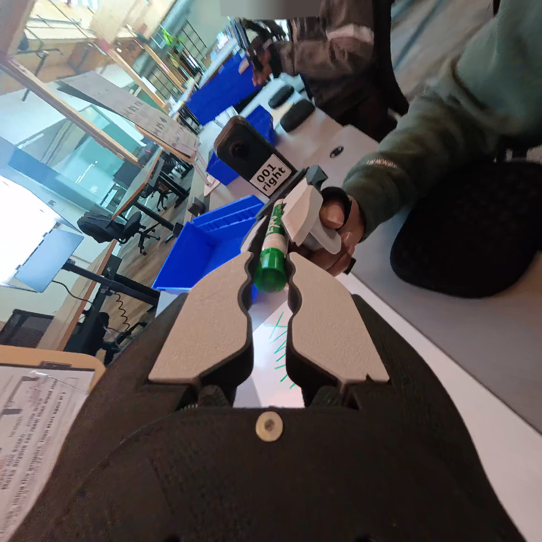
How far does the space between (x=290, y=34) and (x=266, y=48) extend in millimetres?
87

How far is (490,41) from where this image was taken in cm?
22.5

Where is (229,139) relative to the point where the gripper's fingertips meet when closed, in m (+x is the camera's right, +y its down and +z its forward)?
(-0.040, -0.120, 0.078)

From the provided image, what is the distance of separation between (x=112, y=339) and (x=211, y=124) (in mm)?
2780

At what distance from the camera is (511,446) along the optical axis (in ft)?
0.59

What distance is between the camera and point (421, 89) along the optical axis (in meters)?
1.57

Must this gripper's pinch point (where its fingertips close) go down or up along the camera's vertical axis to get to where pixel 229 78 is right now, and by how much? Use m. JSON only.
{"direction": "up", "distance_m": 1.040}

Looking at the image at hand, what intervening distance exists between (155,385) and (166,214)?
478.6 centimetres

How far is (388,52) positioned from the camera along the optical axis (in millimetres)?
674

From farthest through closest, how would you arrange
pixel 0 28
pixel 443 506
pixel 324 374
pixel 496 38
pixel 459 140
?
pixel 0 28
pixel 459 140
pixel 496 38
pixel 324 374
pixel 443 506

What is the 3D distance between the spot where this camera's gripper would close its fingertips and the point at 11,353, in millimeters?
454

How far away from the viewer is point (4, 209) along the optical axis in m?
0.48

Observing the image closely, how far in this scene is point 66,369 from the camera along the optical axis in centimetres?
36.2

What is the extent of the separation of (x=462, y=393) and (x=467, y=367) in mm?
25

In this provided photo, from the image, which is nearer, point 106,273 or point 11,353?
point 11,353

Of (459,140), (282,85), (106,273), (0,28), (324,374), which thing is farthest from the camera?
(0,28)

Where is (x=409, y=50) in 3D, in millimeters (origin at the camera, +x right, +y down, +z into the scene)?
(1146, -1825, 1886)

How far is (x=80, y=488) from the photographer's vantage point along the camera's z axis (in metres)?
0.04

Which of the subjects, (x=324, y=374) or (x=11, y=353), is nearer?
(x=324, y=374)

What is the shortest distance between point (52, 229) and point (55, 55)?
22.679ft

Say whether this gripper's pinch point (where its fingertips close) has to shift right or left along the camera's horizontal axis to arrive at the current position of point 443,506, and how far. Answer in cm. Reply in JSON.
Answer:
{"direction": "right", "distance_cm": 3.1}

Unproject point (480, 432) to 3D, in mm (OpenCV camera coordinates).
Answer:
(178, 137, 194)

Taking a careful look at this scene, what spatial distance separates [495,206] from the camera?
0.829 feet

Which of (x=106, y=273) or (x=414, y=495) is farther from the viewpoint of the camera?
(x=106, y=273)

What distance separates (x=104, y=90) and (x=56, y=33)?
20.299 feet

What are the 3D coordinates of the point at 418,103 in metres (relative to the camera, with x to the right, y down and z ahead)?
(0.198, -0.224, 0.304)

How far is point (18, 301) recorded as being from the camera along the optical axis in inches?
136.09
